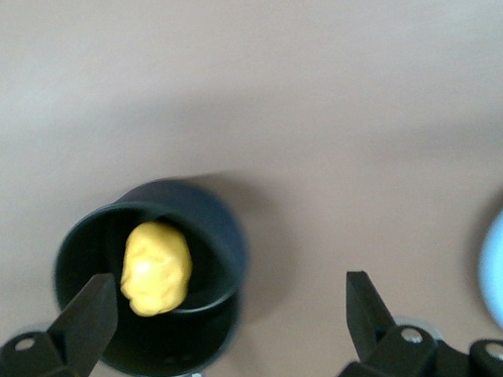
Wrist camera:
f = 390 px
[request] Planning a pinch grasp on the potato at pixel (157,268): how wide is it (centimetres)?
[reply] 6 cm
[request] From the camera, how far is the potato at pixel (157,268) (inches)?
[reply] 14 in
